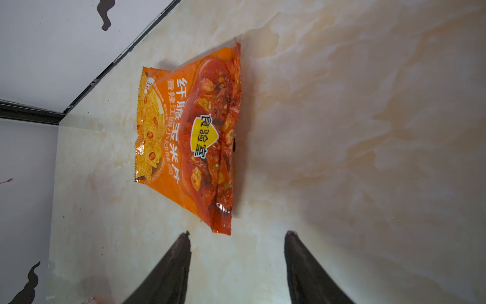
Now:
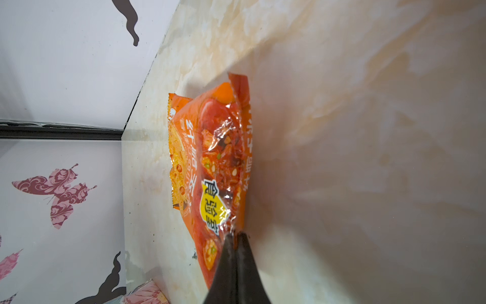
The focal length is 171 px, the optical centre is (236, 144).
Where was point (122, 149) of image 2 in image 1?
[60, 137]
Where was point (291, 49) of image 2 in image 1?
[291, 113]
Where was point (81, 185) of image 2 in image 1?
out of view
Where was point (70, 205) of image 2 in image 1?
out of view
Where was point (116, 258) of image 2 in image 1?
[33, 270]
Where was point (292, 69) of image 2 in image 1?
[290, 130]
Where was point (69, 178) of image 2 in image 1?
out of view
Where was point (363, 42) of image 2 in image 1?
[347, 133]
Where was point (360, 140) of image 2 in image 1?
[337, 203]
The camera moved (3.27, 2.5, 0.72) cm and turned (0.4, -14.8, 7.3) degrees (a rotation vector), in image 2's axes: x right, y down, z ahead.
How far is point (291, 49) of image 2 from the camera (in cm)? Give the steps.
Same point in image 1: (291, 113)
Lens distortion: small, but non-square pixels can throw off triangulation
Depth ≈ 9.8 cm
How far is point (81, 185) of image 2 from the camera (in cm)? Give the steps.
Same point in image 1: out of view, so can't triangulate
Depth ≈ 58.5 cm
